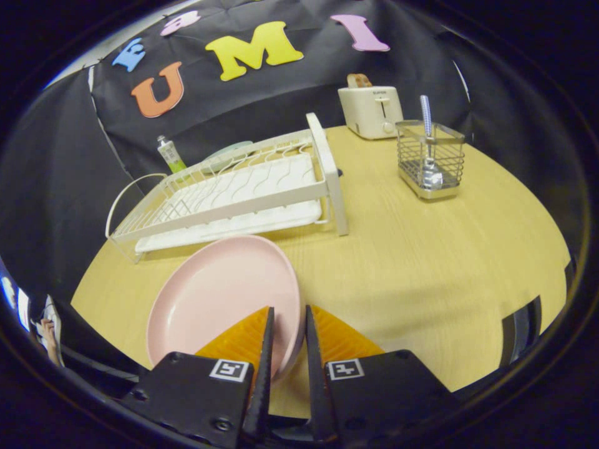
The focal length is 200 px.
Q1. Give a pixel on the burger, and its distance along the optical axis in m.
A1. Not in this picture

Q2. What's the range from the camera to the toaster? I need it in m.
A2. Around 0.385 meters

